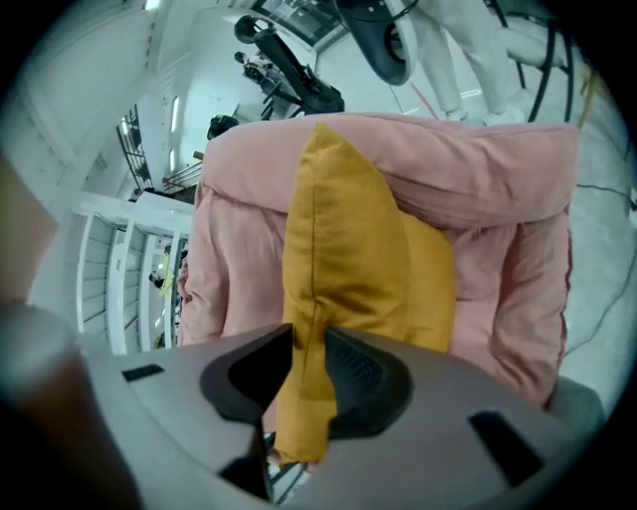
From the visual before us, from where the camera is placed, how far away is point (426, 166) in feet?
0.567

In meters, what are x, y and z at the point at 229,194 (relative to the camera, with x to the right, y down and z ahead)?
(-0.156, -0.112, 0.257)

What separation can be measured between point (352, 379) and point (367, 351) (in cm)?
2.7

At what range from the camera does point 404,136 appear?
0.552 ft

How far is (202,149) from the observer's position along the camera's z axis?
305.7 cm

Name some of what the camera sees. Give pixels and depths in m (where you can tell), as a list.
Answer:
- pink backrest [467,169]
- cushion [348,250]: 0.107 m

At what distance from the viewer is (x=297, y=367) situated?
10.5cm

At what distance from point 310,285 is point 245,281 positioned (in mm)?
169

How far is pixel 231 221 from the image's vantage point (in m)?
0.242

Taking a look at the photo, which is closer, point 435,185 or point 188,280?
point 435,185

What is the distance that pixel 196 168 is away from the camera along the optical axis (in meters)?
3.388

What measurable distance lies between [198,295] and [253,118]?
441.2cm

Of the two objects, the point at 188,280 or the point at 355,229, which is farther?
the point at 188,280

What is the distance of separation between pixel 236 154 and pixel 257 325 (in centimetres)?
29.8

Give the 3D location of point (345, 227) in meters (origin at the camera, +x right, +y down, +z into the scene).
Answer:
(0.025, -0.019, 0.107)

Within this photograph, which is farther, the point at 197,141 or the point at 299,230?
the point at 197,141

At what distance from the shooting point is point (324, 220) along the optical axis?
0.108 metres

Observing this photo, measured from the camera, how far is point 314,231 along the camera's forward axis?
0.109 m
